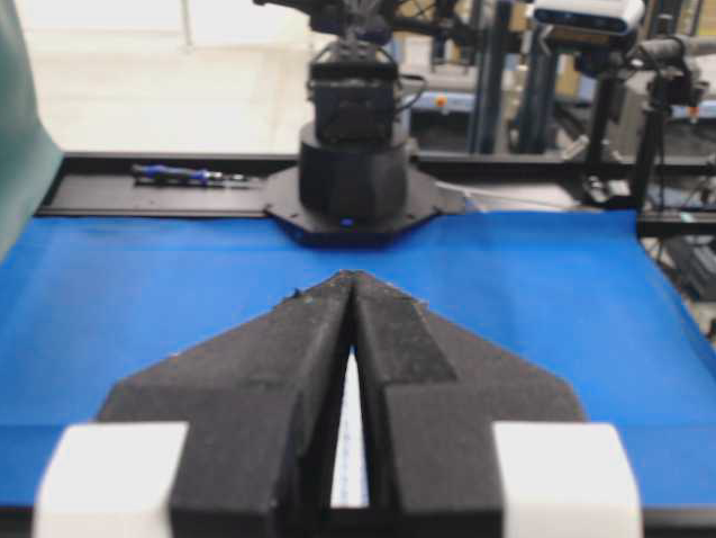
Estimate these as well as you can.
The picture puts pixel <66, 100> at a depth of 373.9 cm.
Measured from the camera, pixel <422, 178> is 86.5 cm away.
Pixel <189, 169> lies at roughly 91.0 cm from the camera.
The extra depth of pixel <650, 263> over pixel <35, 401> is 65.0 cm.
